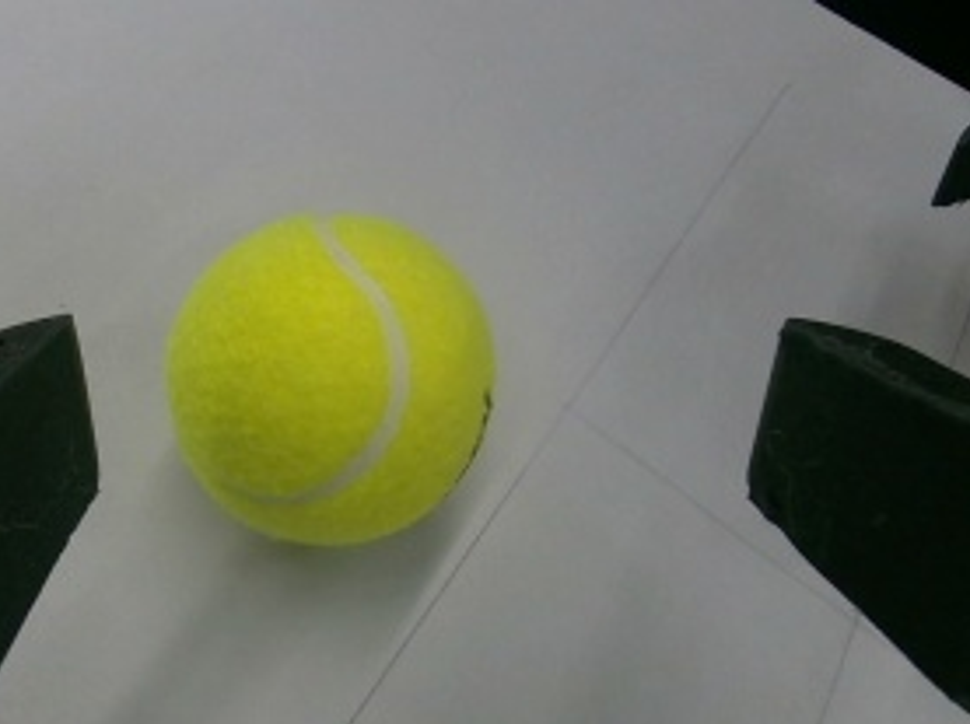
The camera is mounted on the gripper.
**From this photo, how wide is the tennis ball at (330,379)?**
Approximately 2.4 in.

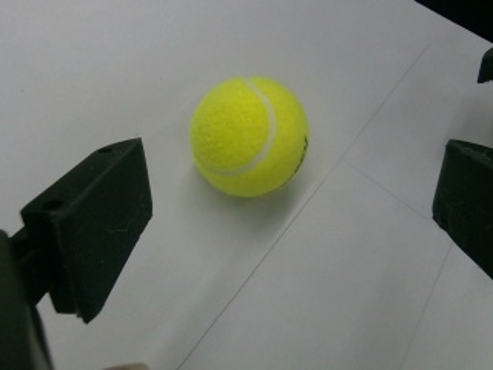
**From this photo, how wide is the ball at (250,134)?**
Approximately 2.4 in.

